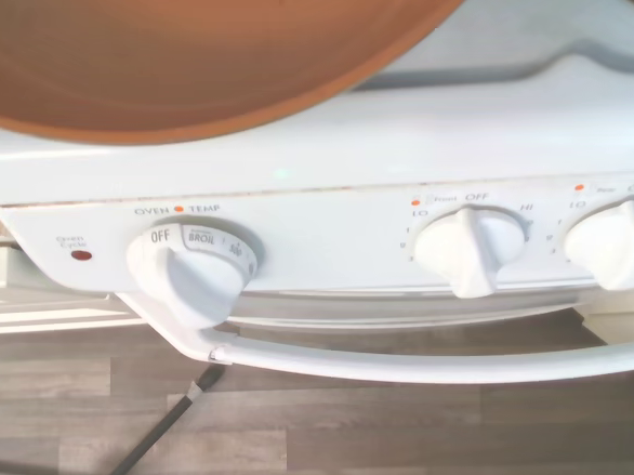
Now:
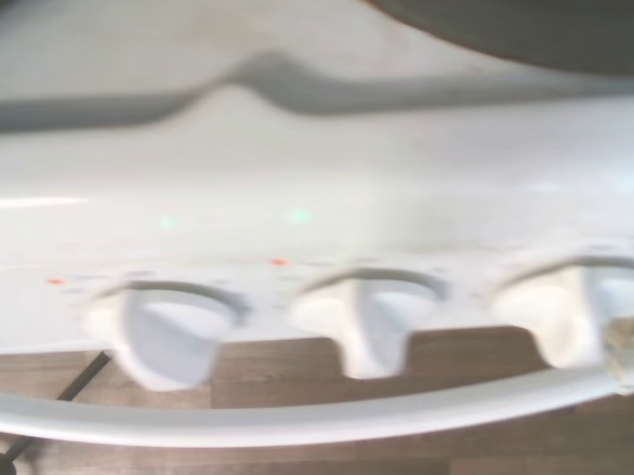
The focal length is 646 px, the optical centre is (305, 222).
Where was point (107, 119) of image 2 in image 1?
[483, 83]
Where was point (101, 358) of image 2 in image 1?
[183, 403]
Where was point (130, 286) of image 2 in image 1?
[467, 206]
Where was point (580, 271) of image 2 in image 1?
out of view
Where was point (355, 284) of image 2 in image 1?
[633, 204]
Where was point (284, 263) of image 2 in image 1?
[583, 188]
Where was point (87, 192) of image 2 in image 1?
[486, 123]
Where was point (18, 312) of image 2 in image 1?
[364, 236]
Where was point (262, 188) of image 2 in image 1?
[600, 121]
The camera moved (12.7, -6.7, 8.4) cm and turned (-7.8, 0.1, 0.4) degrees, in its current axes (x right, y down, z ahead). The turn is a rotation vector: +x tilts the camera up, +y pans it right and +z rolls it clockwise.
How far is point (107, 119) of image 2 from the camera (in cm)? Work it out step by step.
In image 1: (483, 83)
Lens distortion: small
Corrected for the turn = (483, 83) rotated by (7.8, -0.1, -0.4) degrees = (488, -14)
Shift in x = 488 - 107 = 381 px
Pixels from centre = 488 - 305 = 183 px
Depth = (focal length * move right - pixels from centre * move ahead) / shift = (646 * 12.7 - 183 * 8.4) / 381 = (8204.2 - 1537.2) / 381 = 6667 / 381 = 17.5 cm
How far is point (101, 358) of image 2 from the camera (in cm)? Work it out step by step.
In image 1: (183, 403)
Lens distortion: small
Corrected for the turn = (183, 403) rotated by (7.8, -0.1, -0.4) degrees = (186, 312)
Shift in x = 186 - 101 = 85 px
Pixels from centre = 186 - 305 = -119 px
Depth = (focal length * move right - pixels from centre * move ahead) / shift = (646 * 12.7 - (-119) * 8.4) / 85 = (8204.2 - (-999.6)) / 85 = 9203.8 / 85 = 108.3 cm
